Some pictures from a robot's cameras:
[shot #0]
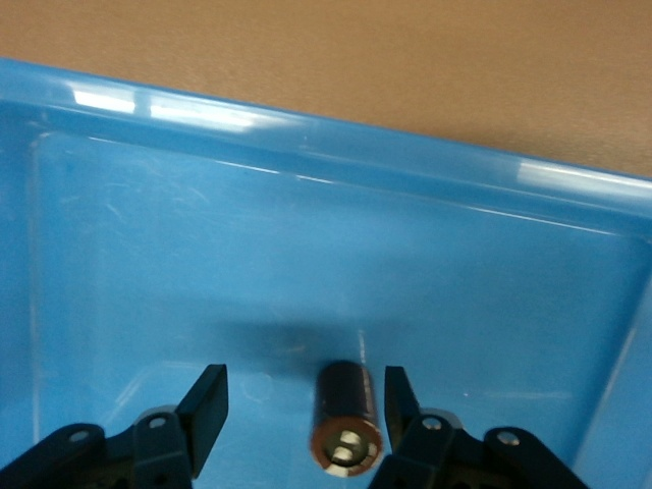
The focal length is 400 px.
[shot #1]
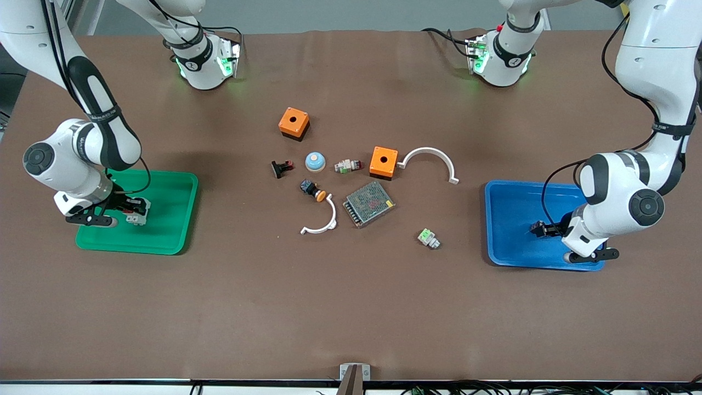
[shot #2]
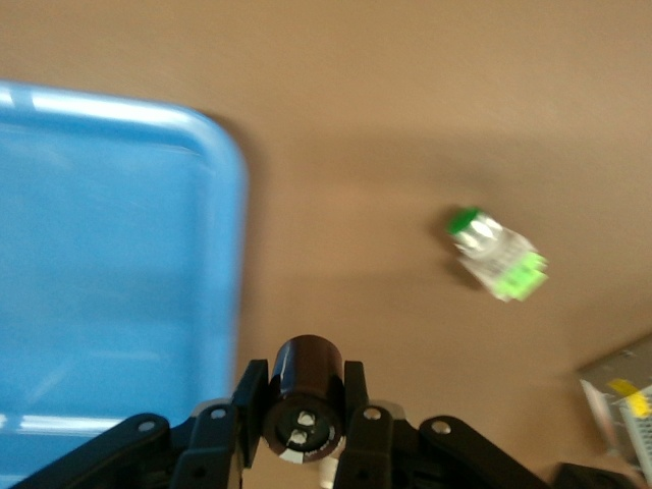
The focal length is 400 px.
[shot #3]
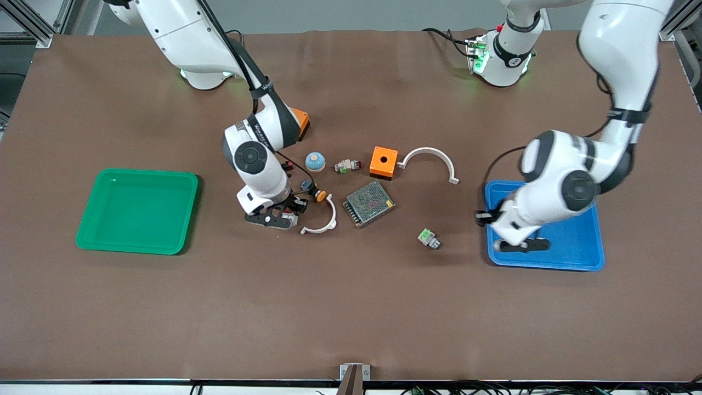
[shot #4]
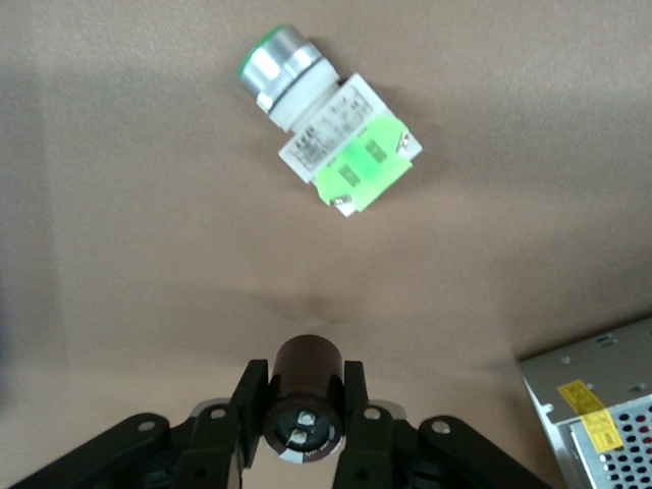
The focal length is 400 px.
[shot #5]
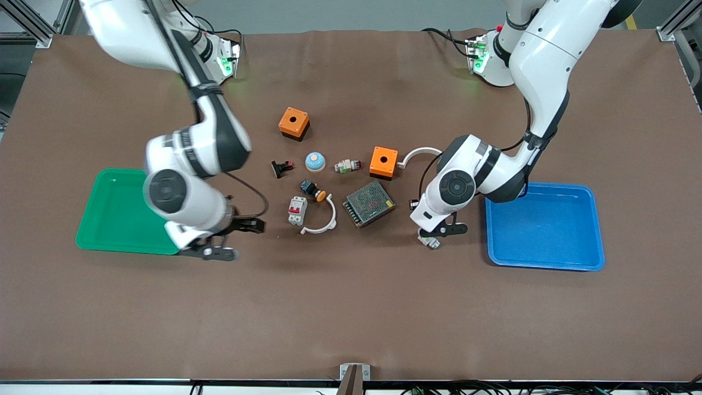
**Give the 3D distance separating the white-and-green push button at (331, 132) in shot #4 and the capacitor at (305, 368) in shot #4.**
8.5 centimeters

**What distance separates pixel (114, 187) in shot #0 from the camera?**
17.2 centimeters

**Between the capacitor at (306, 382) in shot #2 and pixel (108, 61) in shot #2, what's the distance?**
21.0 centimeters

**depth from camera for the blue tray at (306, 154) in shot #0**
14.1 centimeters

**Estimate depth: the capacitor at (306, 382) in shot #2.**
13.7 centimeters

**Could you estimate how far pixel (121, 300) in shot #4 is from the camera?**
18.9 centimeters

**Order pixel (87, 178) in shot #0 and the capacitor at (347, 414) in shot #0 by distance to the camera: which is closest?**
The capacitor at (347, 414) in shot #0

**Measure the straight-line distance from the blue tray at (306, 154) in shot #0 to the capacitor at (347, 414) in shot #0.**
9.7 centimeters

